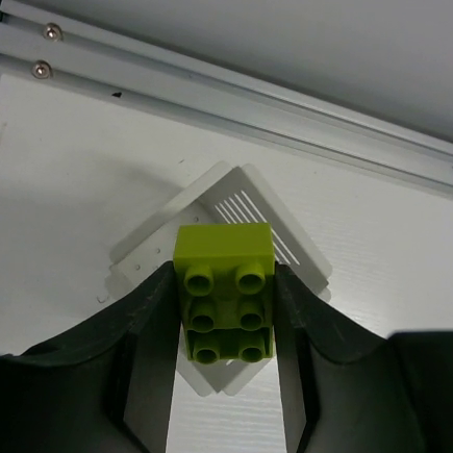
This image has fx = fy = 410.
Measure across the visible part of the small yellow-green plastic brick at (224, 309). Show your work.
Actual size ≈ 4.7 cm
Edge pixels: (223, 225), (226, 359)
Size in pixels = √((226 − 223)² + (359 − 225)²) = 134 px
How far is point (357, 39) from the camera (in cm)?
28.9
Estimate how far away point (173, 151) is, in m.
0.293
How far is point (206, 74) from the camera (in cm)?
32.2
